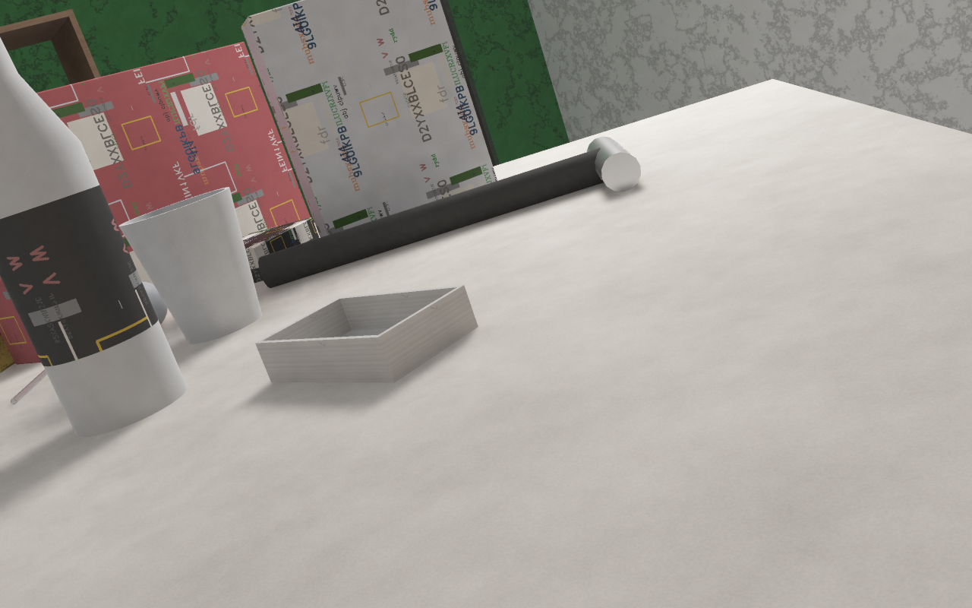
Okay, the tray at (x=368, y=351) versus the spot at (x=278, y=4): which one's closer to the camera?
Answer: The tray at (x=368, y=351)
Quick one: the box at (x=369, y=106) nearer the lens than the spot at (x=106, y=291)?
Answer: No
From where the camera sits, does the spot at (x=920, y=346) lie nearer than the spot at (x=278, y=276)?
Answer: Yes
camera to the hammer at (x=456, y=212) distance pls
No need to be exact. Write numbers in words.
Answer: Sixty-eight centimetres
